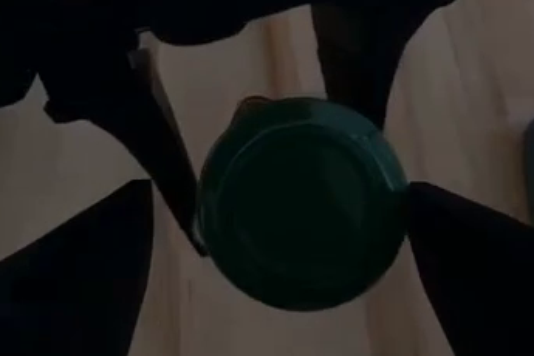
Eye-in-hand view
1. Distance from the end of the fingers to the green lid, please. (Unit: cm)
0.4 centimetres
